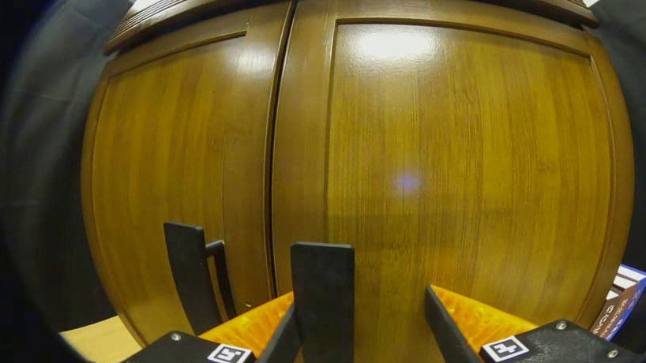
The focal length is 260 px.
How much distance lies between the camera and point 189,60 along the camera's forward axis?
170 millimetres

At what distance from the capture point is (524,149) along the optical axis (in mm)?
118

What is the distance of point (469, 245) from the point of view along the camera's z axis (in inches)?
4.98

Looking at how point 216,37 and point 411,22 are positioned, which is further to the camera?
point 216,37

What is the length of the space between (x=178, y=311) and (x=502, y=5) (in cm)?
40.9

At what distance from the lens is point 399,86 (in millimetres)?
135

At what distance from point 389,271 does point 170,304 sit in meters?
0.20

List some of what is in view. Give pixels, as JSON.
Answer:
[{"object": "box", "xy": [623, 301]}]

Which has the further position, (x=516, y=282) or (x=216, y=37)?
(x=216, y=37)

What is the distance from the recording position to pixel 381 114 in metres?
0.14

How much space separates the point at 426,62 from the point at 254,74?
0.11 meters

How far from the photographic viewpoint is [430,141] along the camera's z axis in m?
0.13

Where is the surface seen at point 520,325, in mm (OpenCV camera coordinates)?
(85, 77, 68)

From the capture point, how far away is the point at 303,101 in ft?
0.48

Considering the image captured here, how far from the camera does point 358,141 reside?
0.14 meters

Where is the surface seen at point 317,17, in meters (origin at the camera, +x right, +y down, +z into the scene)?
(-0.009, -0.132, 0.145)

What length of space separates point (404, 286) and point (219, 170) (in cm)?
14.4
